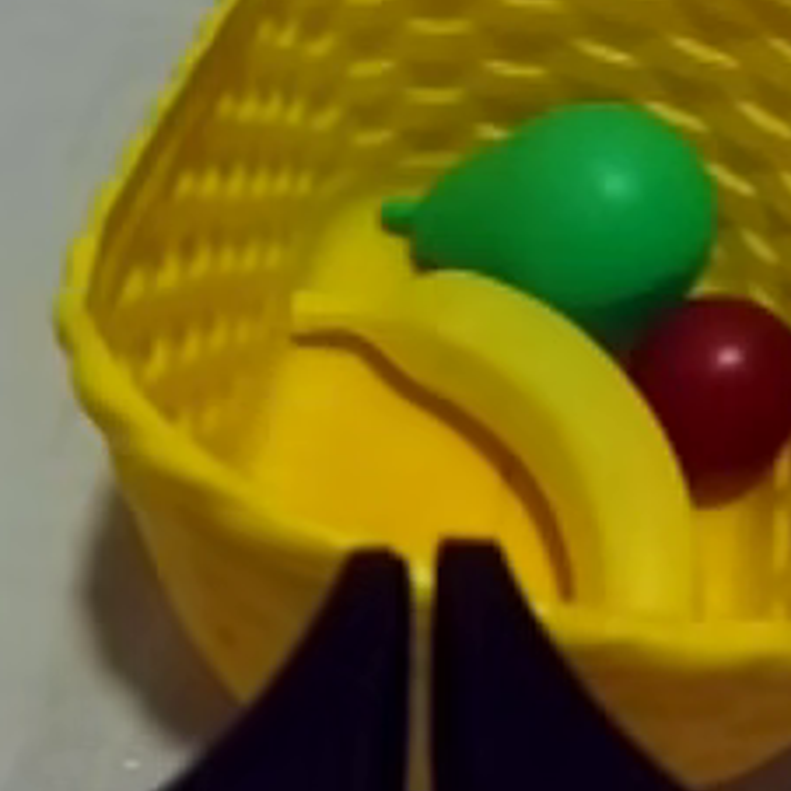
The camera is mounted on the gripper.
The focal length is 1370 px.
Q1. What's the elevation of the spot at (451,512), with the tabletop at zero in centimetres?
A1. 0

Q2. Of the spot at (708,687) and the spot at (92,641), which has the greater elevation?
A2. spot at (708,687)

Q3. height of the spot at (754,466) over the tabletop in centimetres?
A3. 2

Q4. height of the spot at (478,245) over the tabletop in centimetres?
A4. 3

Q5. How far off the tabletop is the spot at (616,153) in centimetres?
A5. 6

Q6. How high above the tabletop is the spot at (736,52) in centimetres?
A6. 7

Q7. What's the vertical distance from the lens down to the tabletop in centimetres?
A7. 27

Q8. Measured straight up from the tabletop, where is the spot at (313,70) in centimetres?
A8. 6

